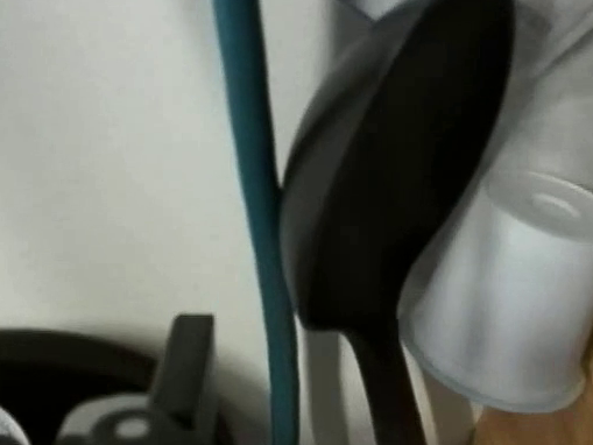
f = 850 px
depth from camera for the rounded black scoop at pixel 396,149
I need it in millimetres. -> 163 millimetres.
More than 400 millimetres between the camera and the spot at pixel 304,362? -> No.
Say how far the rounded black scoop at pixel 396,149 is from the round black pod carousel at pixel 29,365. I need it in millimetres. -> 120 millimetres.
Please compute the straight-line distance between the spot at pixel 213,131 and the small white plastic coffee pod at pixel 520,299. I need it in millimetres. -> 81 millimetres.
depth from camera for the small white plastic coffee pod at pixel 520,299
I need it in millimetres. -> 199 millimetres.
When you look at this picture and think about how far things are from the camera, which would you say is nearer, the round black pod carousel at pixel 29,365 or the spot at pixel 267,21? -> The spot at pixel 267,21.
